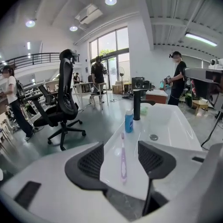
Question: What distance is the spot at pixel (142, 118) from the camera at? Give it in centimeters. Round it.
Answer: 38 centimeters.

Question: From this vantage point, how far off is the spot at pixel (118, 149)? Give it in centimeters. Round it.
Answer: 24 centimeters.

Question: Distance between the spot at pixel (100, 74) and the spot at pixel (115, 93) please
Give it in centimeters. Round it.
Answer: 208 centimeters.

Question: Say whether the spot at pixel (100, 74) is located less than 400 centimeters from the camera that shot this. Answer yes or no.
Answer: Yes.

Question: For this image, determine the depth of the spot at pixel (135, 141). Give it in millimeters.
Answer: 254 millimeters.

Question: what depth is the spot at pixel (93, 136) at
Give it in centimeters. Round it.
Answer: 96 centimeters.

